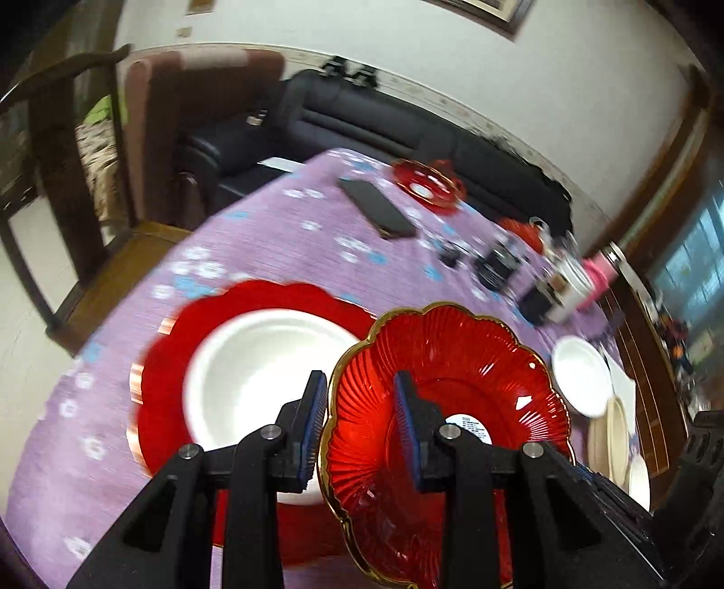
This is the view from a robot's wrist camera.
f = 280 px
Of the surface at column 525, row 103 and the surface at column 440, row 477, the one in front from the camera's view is the surface at column 440, row 477.
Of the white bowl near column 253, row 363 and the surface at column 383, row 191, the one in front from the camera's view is the white bowl near column 253, row 363.
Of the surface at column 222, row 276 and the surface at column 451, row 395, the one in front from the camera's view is the surface at column 451, row 395.
